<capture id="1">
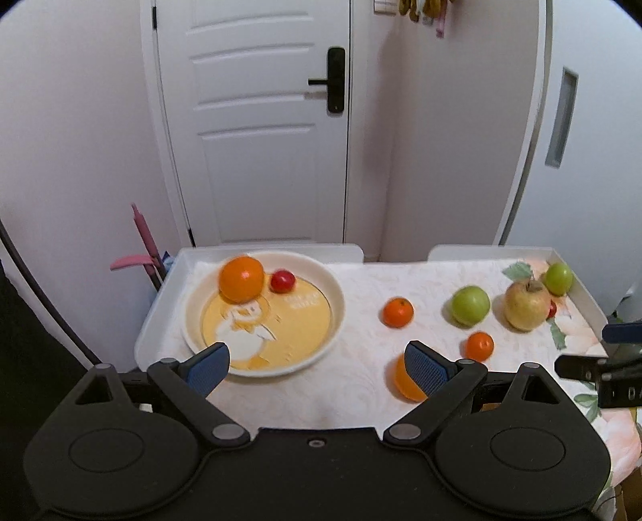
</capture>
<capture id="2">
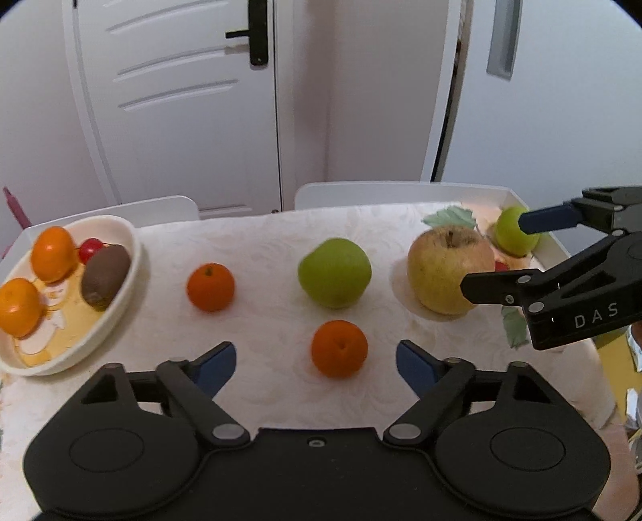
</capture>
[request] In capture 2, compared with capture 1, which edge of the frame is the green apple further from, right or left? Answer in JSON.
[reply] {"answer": "right"}
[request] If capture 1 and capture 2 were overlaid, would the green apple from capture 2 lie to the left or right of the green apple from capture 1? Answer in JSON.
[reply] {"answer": "left"}
